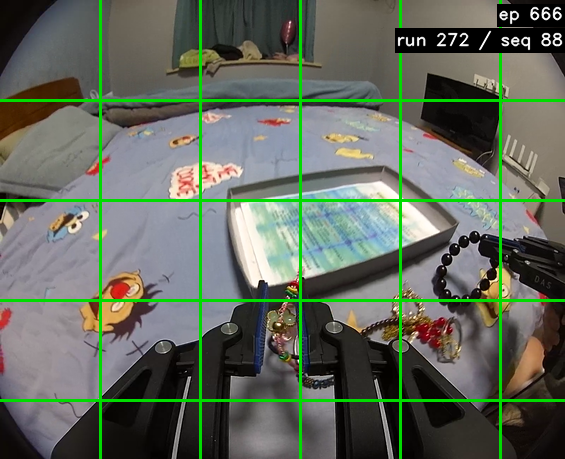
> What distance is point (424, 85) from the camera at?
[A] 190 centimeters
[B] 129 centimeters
B
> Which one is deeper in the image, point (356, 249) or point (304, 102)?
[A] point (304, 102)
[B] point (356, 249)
A
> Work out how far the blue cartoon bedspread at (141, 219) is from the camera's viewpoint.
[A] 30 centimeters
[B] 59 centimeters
A
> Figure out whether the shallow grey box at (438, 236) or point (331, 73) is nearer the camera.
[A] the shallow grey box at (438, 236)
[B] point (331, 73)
A
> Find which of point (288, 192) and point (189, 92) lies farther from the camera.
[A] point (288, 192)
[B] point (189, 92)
B
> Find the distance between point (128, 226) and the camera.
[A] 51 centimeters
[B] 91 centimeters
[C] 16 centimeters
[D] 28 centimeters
D
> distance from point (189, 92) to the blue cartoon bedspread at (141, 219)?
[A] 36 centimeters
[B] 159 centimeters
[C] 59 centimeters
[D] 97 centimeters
D
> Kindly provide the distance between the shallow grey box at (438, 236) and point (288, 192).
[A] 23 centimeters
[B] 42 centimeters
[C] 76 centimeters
A
